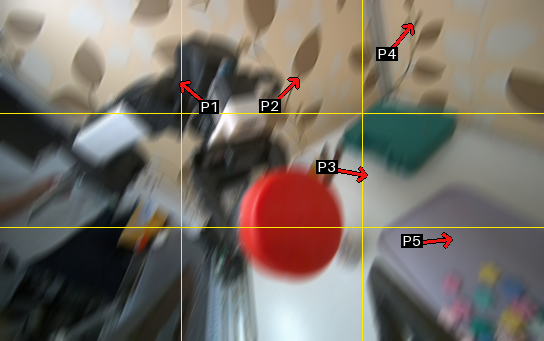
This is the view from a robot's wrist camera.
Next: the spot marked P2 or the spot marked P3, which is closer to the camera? the spot marked P3
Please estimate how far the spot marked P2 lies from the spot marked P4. about 35.7 centimetres
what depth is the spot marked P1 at about 26.7 centimetres
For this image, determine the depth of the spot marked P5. about 35.4 centimetres
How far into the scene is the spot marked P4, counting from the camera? about 55.3 centimetres
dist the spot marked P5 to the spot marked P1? about 52.0 centimetres
